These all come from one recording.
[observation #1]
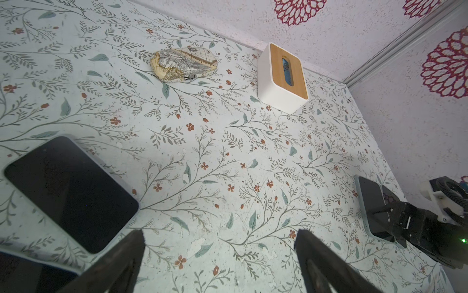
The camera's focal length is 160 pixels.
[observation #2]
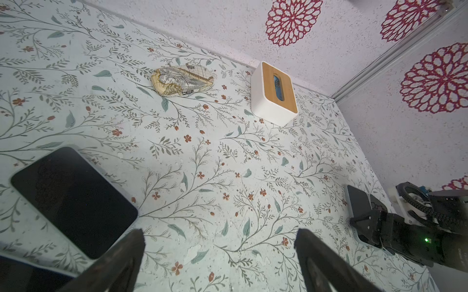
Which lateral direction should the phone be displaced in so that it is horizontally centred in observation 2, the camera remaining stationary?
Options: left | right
right
